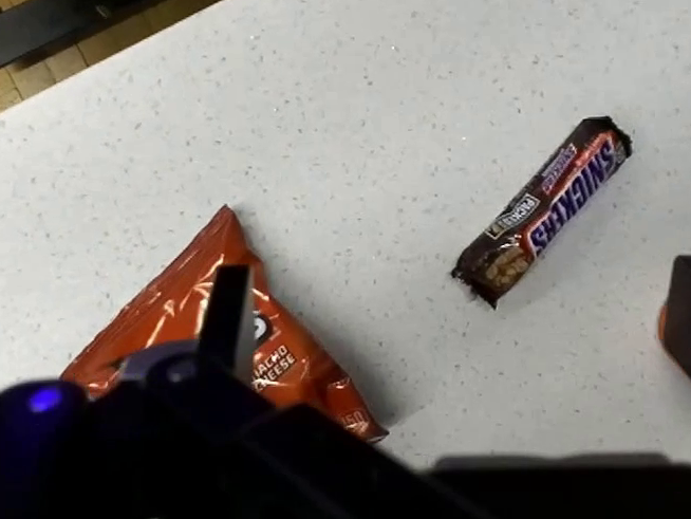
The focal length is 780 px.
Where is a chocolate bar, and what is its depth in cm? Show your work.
Location: (495, 261)
Endpoints: (471, 287), (615, 126)
Span in the image = √((615 - 471)² + (287 - 126)²) = 216 px
Actual span ≈ 12.5 cm
Distance from the camera = focal length × actual span / span in the image = 780 × 12.5 / 216 = 45.1 cm
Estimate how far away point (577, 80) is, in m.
0.461
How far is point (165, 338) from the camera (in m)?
0.408
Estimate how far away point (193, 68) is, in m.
0.431
